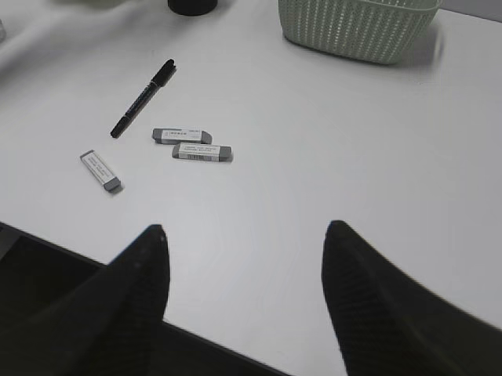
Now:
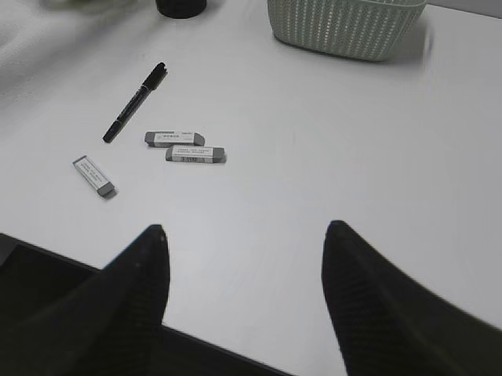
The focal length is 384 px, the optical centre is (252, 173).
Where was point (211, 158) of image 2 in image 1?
[217, 157]
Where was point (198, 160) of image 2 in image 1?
[204, 158]
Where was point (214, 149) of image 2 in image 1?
[221, 147]
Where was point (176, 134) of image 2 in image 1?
[183, 131]
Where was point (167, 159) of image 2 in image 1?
[173, 156]
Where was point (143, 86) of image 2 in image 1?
[152, 82]
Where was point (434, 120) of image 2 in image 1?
[443, 125]
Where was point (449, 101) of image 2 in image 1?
[459, 107]
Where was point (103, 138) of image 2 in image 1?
[111, 133]
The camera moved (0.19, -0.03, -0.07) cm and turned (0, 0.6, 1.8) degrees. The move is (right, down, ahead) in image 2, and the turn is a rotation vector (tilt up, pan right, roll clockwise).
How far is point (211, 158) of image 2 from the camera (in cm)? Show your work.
Match in image 1: (217, 157)
Lens distortion: small
Corrected for the turn = (217, 157) rotated by (0, -0.6, -1.8) degrees = (212, 158)
Disparity in x = 212 - 211 = 1 px, too small to triangulate
Estimated depth ≈ 40.8 cm
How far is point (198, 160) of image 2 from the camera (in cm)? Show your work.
Match in image 1: (204, 158)
Lens distortion: small
Corrected for the turn = (204, 158) rotated by (0, -0.6, -1.8) degrees = (199, 160)
Disparity in x = 199 - 198 = 1 px, too small to triangulate
Estimated depth ≈ 41.2 cm
